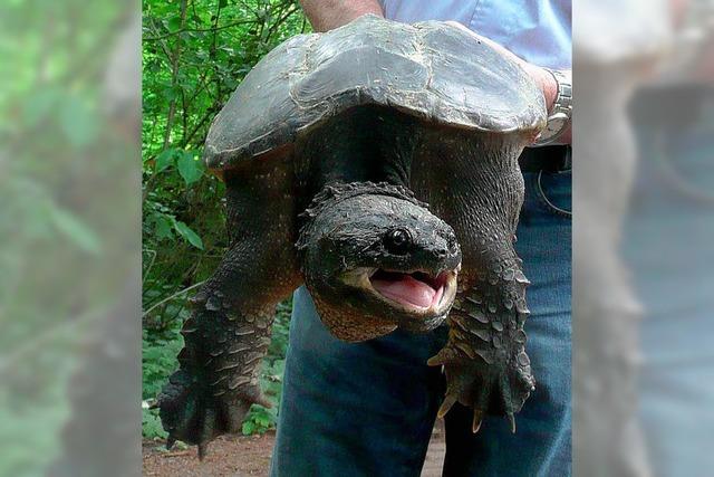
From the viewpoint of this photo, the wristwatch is 4.3 feet away.
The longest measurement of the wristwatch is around 0.2 feet.
